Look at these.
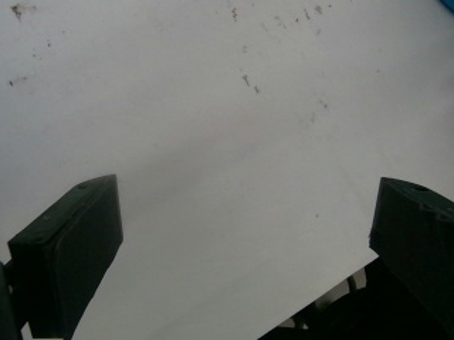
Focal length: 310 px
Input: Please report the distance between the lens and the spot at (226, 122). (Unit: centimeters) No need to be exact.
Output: Somewhere near 21 centimeters.
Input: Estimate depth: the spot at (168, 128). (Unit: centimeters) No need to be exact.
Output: Estimated at 20 centimeters.
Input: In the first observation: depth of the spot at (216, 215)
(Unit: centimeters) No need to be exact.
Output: That's 21 centimeters.
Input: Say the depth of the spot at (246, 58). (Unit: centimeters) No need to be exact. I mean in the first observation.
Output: About 21 centimeters from the camera.
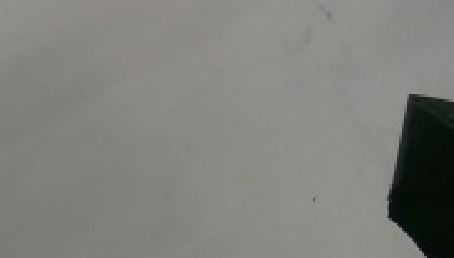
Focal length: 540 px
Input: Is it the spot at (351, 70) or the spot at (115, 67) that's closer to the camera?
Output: The spot at (115, 67), it seems.
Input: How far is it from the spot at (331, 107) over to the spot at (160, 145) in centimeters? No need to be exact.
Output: roughly 8 centimeters
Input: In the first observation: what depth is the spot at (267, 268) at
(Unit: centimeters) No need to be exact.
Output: 22 centimeters from the camera.
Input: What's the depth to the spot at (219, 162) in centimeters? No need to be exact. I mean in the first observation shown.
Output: Roughly 21 centimeters.
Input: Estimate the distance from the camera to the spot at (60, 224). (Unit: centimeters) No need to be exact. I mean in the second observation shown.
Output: Estimated at 21 centimeters.
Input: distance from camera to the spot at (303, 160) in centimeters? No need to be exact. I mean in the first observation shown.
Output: Its depth is about 22 centimeters.
